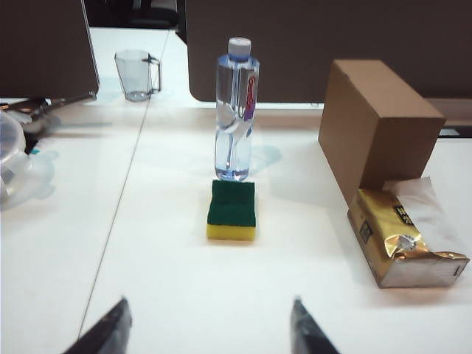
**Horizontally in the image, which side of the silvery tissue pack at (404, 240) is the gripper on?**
Left

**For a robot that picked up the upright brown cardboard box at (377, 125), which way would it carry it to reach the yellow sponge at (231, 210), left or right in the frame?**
Left

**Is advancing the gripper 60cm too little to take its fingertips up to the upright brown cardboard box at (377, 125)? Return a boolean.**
False

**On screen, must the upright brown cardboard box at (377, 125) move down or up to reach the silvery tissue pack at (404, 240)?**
Down

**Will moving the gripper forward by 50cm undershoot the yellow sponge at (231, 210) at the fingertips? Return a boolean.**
False

